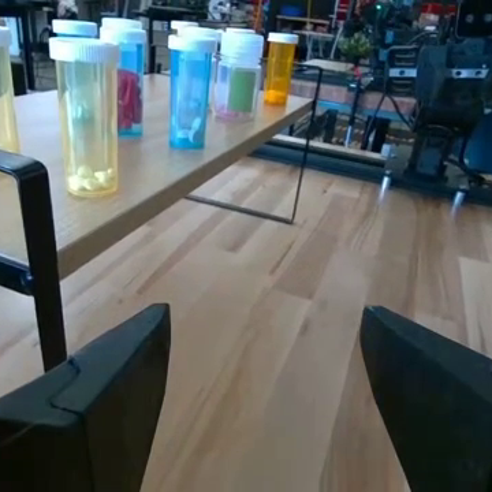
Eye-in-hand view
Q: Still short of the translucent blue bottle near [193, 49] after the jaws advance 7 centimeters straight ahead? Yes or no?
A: Yes
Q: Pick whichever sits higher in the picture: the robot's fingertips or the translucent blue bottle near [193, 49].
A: The translucent blue bottle near [193, 49]
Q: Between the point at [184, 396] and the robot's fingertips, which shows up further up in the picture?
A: The robot's fingertips
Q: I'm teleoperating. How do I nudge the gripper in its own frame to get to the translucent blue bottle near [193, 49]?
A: 3.3 centimeters to the left, 7.6 centimeters up, 17.3 centimeters forward
